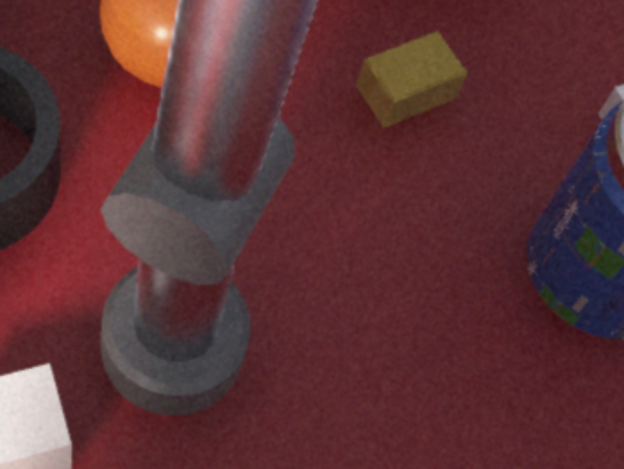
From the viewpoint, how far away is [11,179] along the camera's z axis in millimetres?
614

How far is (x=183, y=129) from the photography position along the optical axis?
0.43 m

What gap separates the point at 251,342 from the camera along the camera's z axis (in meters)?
0.65

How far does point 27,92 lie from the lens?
0.64 meters

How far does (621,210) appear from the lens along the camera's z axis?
0.59 metres
